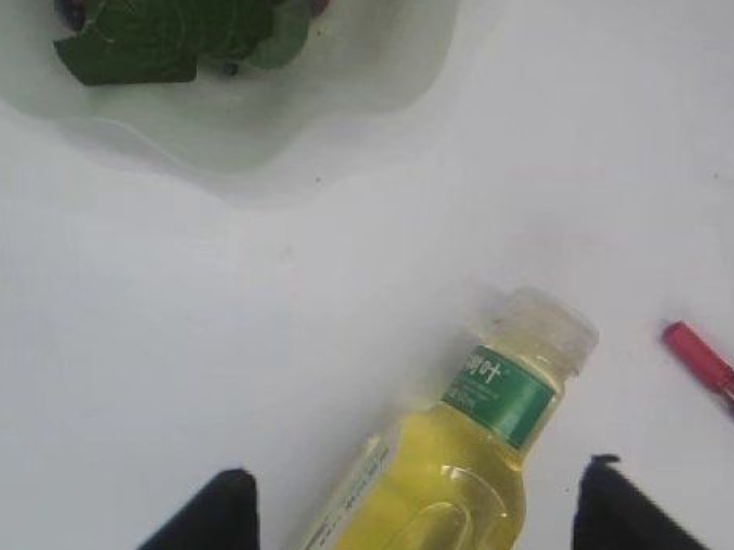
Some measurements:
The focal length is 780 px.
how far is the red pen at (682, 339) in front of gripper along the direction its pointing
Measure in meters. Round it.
0.23 m in the pointing direction.
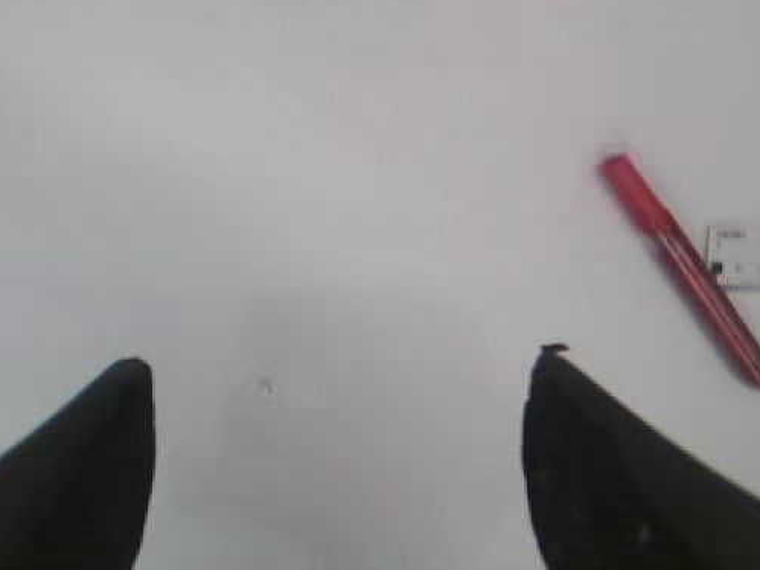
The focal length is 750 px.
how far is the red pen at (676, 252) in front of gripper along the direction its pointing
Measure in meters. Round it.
0.19 m in the pointing direction.
